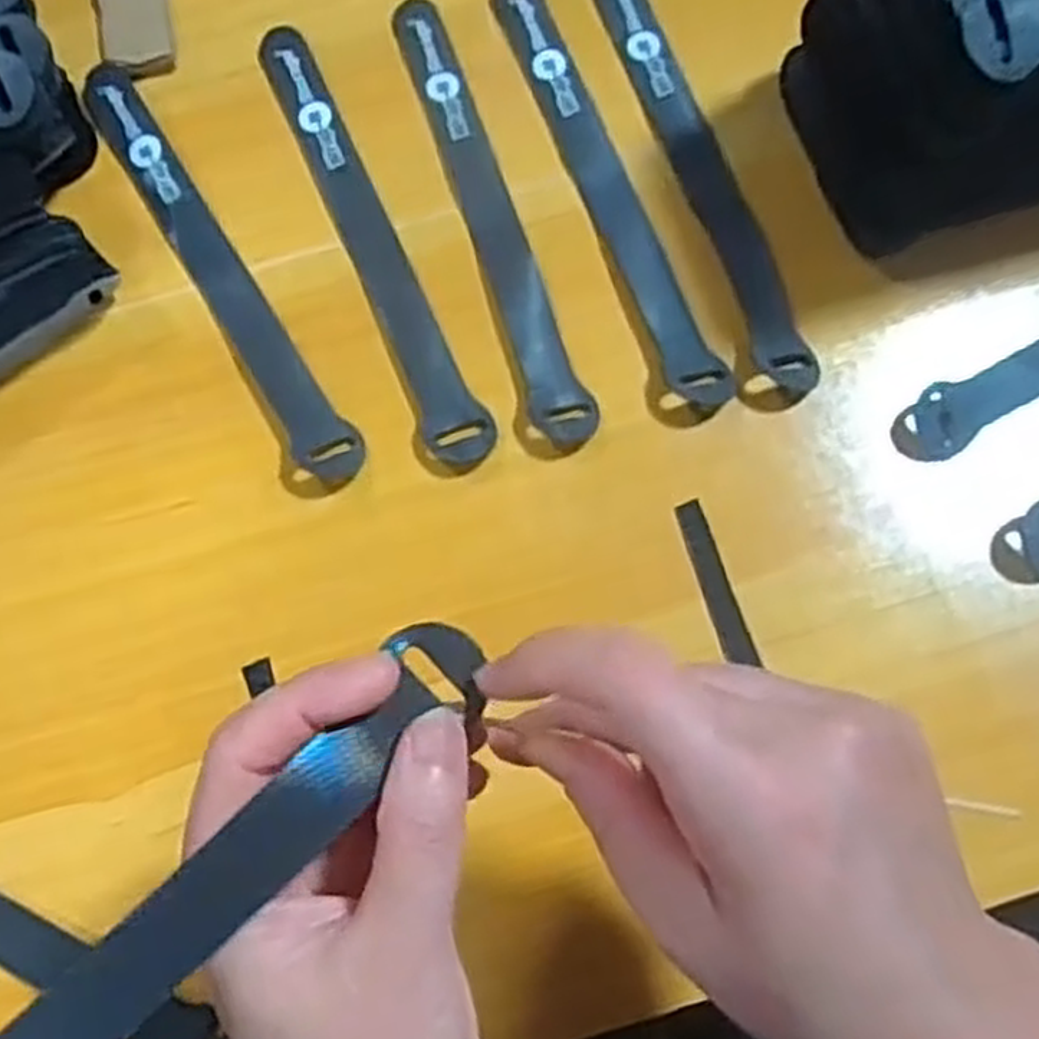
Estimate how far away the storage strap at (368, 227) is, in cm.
41.7
